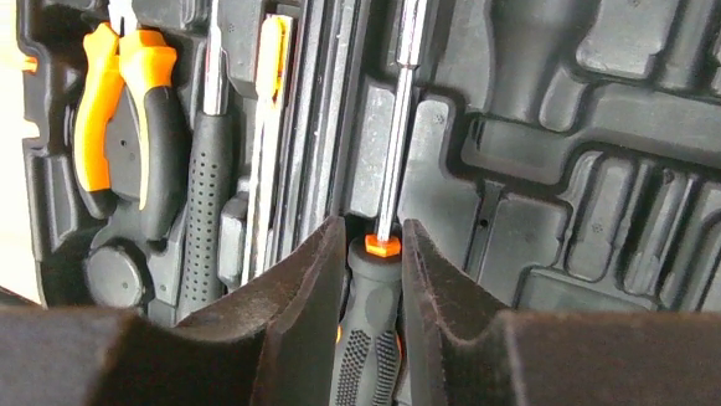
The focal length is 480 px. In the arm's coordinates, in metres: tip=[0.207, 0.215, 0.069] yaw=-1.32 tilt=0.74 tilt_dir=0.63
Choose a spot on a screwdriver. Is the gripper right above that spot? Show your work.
Screwdriver: pixel (367, 358)
Where the gripper would land: (403, 206)
Error right in the picture ≈ -0.012 m
Error up in the picture ≈ -0.061 m
Picture right, in the arm's axes = (cos(yaw), sin(yaw)) = (cos(-1.32), sin(-1.32)) = (0.248, -0.969)
Picture up, in the arm's axes = (-sin(yaw), cos(yaw)) = (0.969, 0.248)
Move = error right × picture right + error up × picture up = -0.012 × (0.248, -0.969) + (-0.061) × (0.969, 0.248) = (-0.062, -0.003) m
New position = tip + move = (0.207, 0.215) + (-0.062, -0.003) = (0.145, 0.212) m
Distance to move = √((-0.062)² + (-0.003)²) = 0.062 m
Lined up (within 0.02 m)? 0.062 ≥ 0.02, so no
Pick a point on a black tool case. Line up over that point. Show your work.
Black tool case: pixel (602, 139)
Where the gripper would land: (403, 206)
Error right in the picture ≈ 0.068 m
Error up in the picture ≈ 0.026 m
Picture right, in the arm's axes = (cos(yaw), sin(yaw)) = (cos(-1.32), sin(-1.32)) = (0.248, -0.969)
Picture up, in the arm's axes = (-sin(yaw), cos(yaw)) = (0.969, 0.248)
Move = error right × picture right + error up × picture up = 0.068 × (0.248, -0.969) + 0.026 × (0.969, 0.248) = (0.042, -0.059) m
New position = tip + move = (0.207, 0.215) + (0.042, -0.059) = (0.249, 0.156) m
Distance to move = √(0.042² + (-0.059)²) = 0.072 m
Lined up already (within 0.02 m)? 0.072 ≥ 0.02, so no
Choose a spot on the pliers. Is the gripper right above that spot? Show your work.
Pliers: pixel (128, 56)
Where the gripper would land: (403, 206)
Error right in the picture ≈ -0.118 m
Error up in the picture ≈ 0.055 m
Picture right, in the arm's axes = (cos(yaw), sin(yaw)) = (cos(-1.32), sin(-1.32)) = (0.248, -0.969)
Picture up, in the arm's axes = (-sin(yaw), cos(yaw)) = (0.969, 0.248)
Move = error right × picture right + error up × picture up = -0.118 × (0.248, -0.969) + 0.055 × (0.969, 0.248) = (0.024, 0.128) m
New position = tip + move = (0.207, 0.215) + (0.024, 0.128) = (0.231, 0.343) m
Distance to move = √(0.024² + 0.128²) = 0.130 m
Lined up (within 0.02 m)? 0.130 ≥ 0.02, so no
